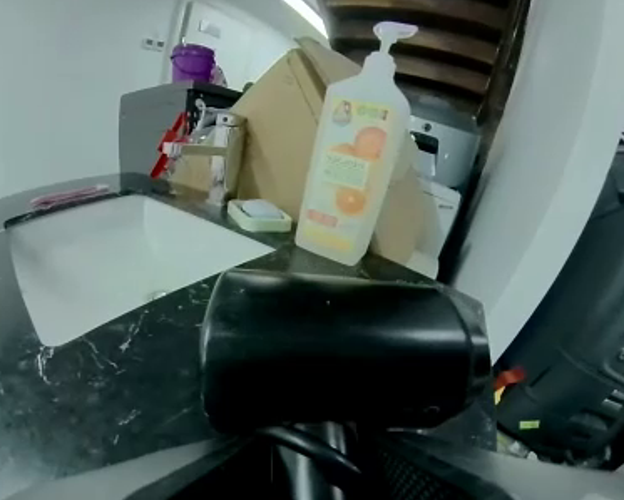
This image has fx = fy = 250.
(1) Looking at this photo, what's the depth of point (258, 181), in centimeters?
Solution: ~50.1 cm.
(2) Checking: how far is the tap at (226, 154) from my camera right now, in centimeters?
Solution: ~45.9 cm.
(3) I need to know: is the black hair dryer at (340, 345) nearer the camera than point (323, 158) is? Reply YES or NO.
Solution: YES.
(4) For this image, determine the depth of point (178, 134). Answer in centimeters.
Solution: ~64.3 cm.
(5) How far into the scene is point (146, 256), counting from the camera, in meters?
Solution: ~0.509 m.
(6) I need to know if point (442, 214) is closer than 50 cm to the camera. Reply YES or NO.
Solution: NO.
